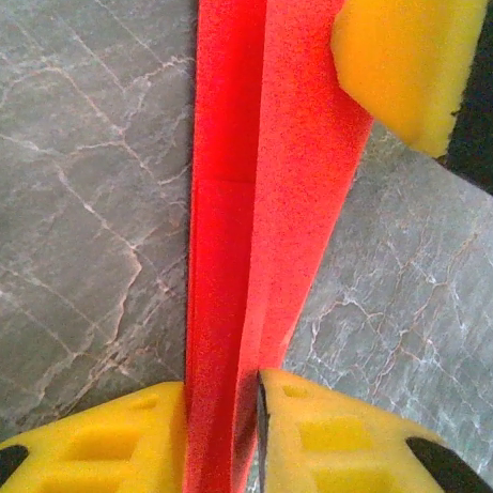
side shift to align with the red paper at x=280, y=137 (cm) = right 1.3
